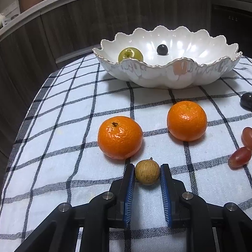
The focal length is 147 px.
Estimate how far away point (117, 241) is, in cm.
9.4
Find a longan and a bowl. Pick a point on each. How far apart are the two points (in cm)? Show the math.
Longan: pixel (147, 172), depth ≈ 11.3 cm
Bowl: pixel (208, 71), depth ≈ 17.1 cm
Gap in the image plane ≈ 13.8 cm
Depth gap = 17.1 − 11.3 = 5.8 cm
Straight-line distance = √(gap in the image plane² + depth gap²) = √(13.8² + 5.8²) = 15.0 cm
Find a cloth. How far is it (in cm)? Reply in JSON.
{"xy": [65, 112], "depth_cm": 21.4}
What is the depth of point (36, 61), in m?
0.63
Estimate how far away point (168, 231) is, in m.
0.10
